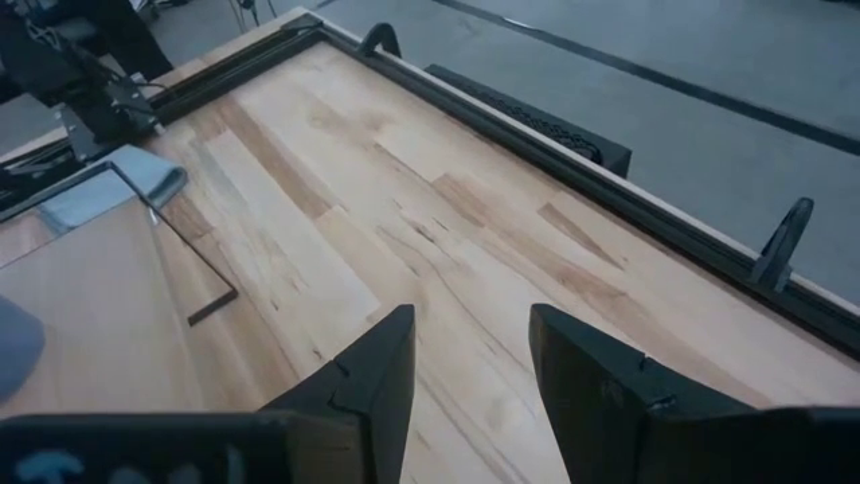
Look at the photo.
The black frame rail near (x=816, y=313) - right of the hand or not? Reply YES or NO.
YES
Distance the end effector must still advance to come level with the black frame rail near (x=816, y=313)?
188 mm
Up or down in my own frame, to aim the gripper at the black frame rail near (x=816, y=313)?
down
